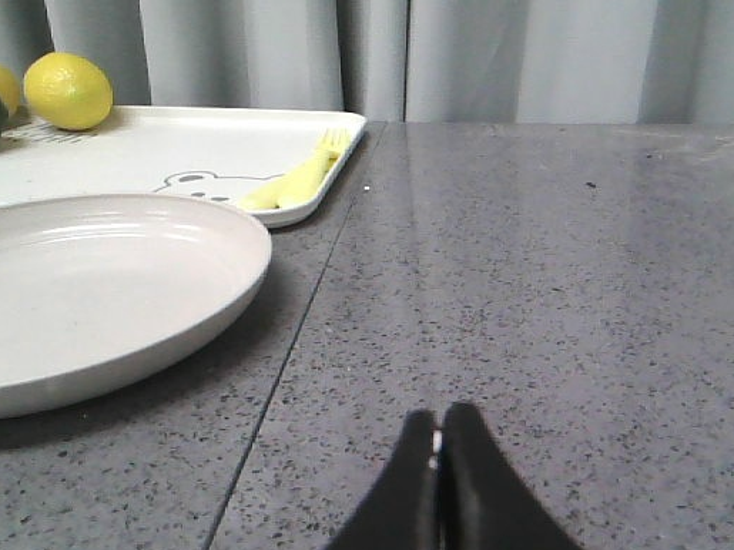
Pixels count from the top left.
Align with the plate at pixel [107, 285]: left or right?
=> It's left for the plate at pixel [107, 285].
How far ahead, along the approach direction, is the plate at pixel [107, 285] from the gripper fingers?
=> It's 22.9 centimeters.
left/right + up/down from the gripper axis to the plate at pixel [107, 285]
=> Go 17.0 centimeters left and 6.1 centimeters down.
